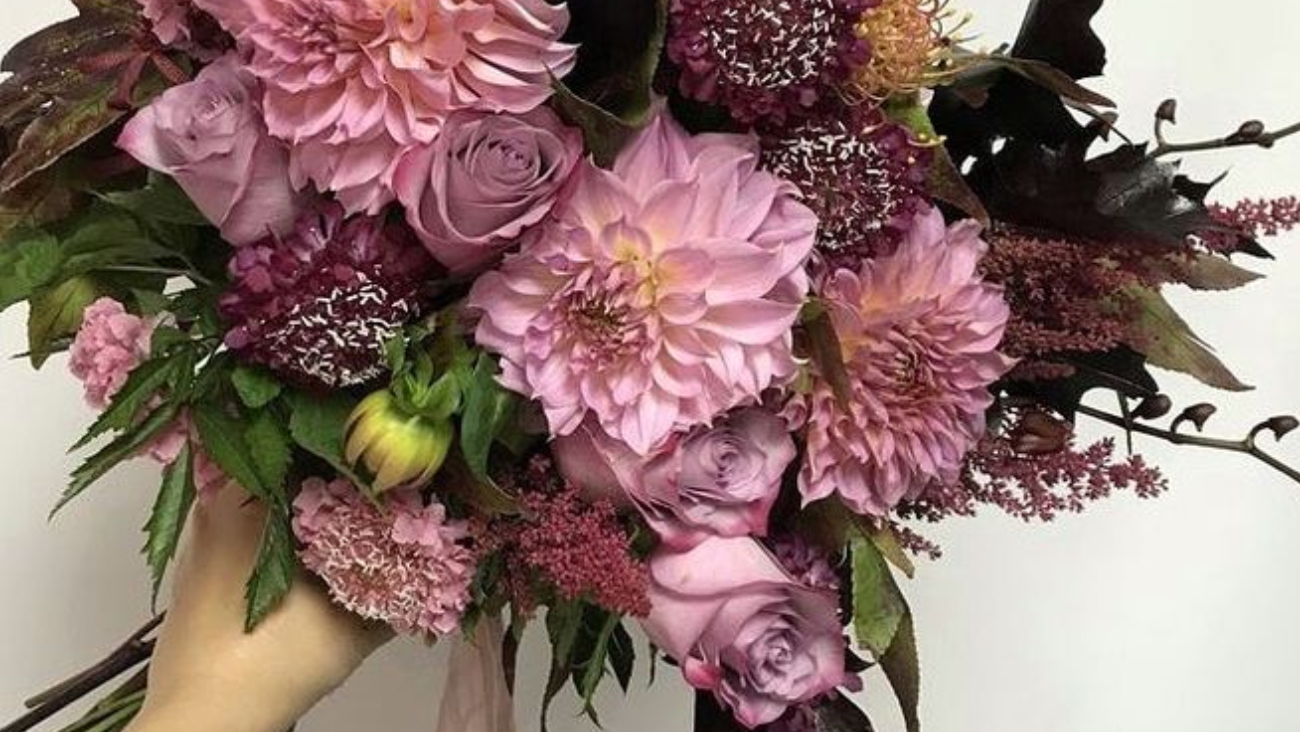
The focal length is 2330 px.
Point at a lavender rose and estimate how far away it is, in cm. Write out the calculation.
Pixel: (690, 476)
Endpoints: (565, 476), (786, 470)
Size in pixels = √((786 − 565)² + (476 − 470)²) = 221 px
Actual size ≈ 6.9 cm
Depth = focal length × actual size / size in pixels = 2330 × 6.9 / 221 = 72.7 cm
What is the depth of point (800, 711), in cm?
74.3
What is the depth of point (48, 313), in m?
0.74
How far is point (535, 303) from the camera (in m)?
0.71
